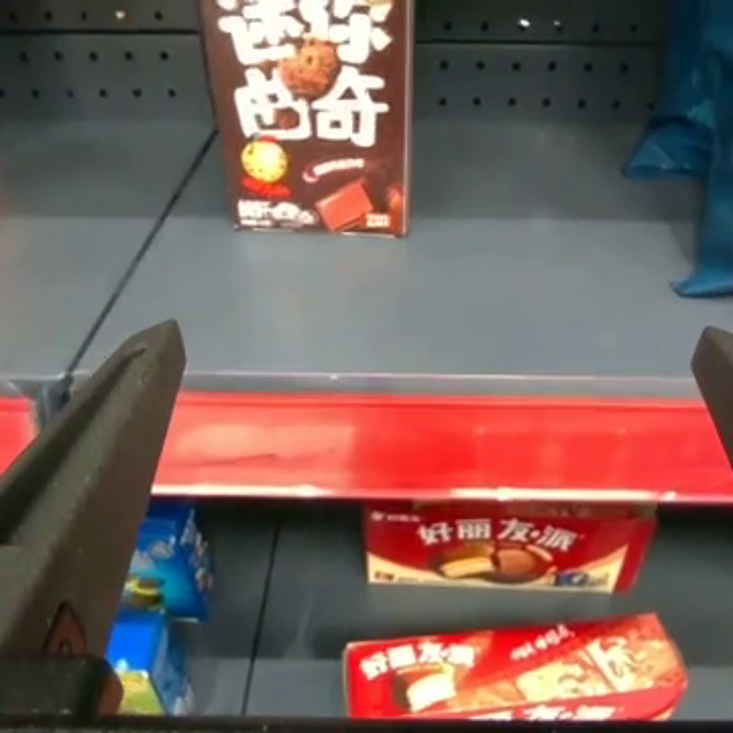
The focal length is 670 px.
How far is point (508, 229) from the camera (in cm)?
36.0
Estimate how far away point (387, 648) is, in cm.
49.9
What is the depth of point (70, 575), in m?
0.079
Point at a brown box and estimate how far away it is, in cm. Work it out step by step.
Pixel: (308, 113)
Endpoints: (218, 118), (408, 118)
Span in pixels = 408 - 218 = 190 px
True span: about 9.2 cm
Depth = focal length * true span / span in pixels = 670 * 9.2 / 190 = 32.4 cm
